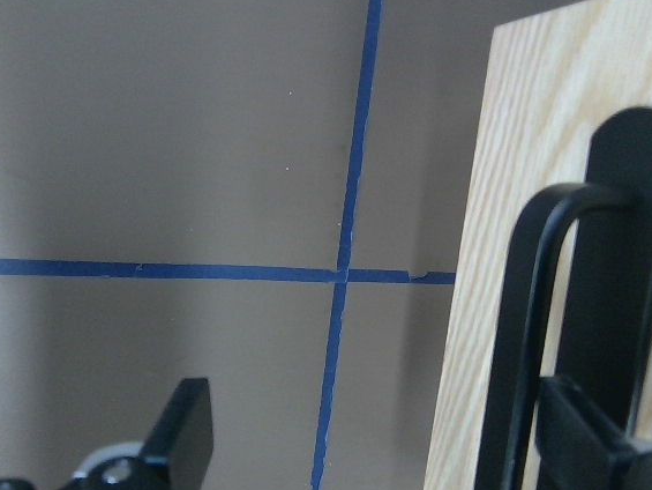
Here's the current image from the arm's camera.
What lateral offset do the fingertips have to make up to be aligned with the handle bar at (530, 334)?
39 mm to the right
